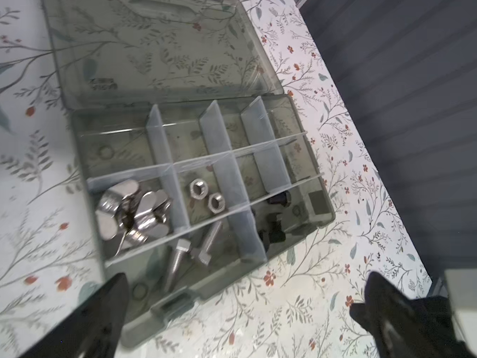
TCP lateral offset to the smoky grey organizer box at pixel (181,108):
left 76 mm
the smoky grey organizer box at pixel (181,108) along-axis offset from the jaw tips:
223 mm
